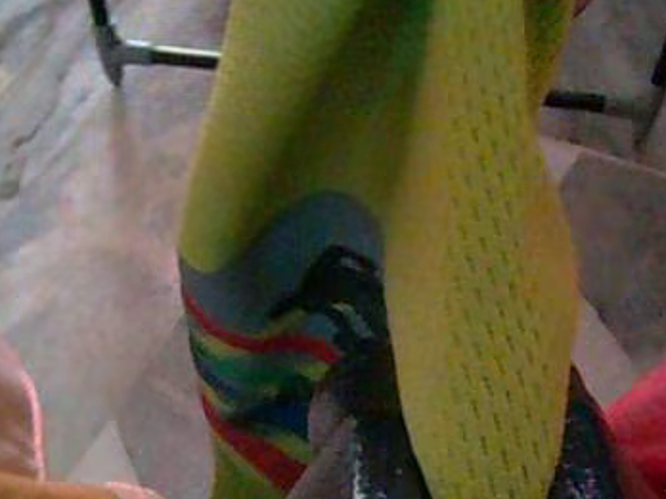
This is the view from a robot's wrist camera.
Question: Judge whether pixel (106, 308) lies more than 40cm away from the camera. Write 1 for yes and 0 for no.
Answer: 1

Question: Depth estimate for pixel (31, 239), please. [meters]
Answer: 0.829m.

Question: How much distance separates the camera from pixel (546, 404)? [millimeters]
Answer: 59mm.

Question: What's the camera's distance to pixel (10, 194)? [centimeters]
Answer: 85.0cm.

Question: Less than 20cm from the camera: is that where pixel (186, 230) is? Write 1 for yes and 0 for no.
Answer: 1

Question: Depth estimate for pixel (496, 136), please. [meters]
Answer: 0.061m.

